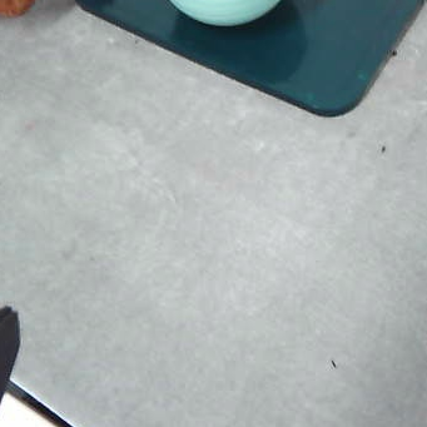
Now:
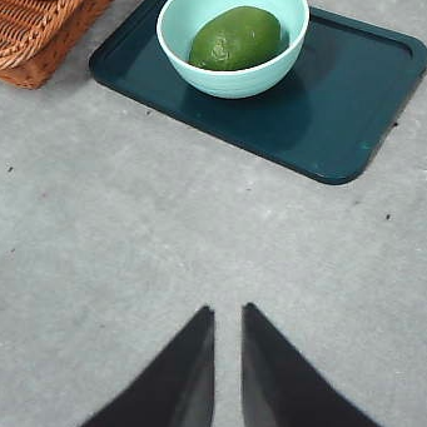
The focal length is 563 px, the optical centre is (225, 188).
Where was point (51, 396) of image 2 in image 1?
[42, 327]
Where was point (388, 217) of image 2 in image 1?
[384, 149]
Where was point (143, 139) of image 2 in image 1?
[131, 69]
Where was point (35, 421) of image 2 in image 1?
[26, 351]
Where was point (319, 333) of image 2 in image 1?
[311, 265]
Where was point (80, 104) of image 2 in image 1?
[65, 32]
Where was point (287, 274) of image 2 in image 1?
[279, 207]
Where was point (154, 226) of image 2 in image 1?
[144, 158]
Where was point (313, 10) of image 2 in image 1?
out of view
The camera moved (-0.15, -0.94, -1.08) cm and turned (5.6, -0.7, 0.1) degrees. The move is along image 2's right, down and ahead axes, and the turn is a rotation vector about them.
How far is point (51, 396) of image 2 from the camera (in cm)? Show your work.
In image 1: (42, 327)
Lens distortion: small
Corrected for the turn = (42, 327) rotated by (-5.6, 0.7, -0.1) degrees = (45, 387)
Shift in y = 387 - 396 = -9 px, too small to triangulate
Depth by eye ≈ 35.8 cm
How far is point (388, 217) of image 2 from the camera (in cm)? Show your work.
In image 1: (384, 149)
Lens distortion: small
Corrected for the turn = (384, 149) rotated by (-5.6, 0.7, -0.1) degrees = (391, 204)
Shift in y = 204 - 217 = -13 px
Pixels from centre = 204 - 188 = 16 px
Depth = (focal length × move down - pixels from centre × move ahead) / shift = (563 × (-0.94) - 16 × (-1.08)) / (-13) = (-529.22 - (-17.28)) / (-13) = -511.94 / (-13) = 39.4 cm
